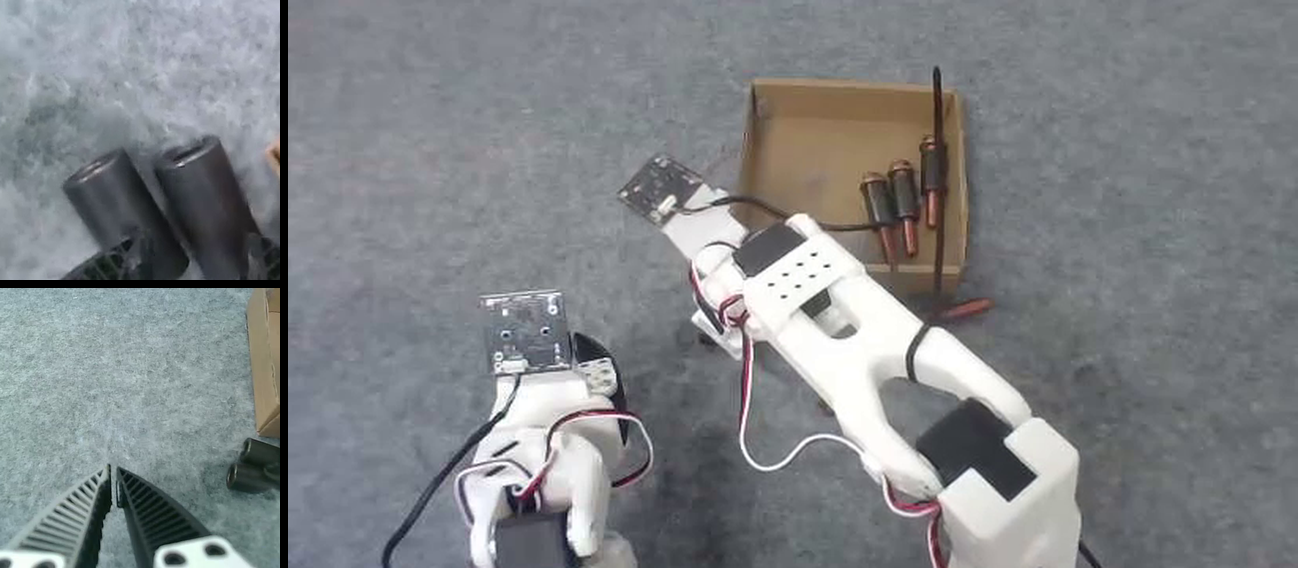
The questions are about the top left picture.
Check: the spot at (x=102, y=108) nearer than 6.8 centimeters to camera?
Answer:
no
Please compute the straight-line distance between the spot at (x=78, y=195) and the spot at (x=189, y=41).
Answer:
4.7 centimeters
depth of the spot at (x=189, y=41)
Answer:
13.0 centimeters
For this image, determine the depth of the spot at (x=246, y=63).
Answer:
12.9 centimeters
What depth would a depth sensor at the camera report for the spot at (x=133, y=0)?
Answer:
13.0 centimeters
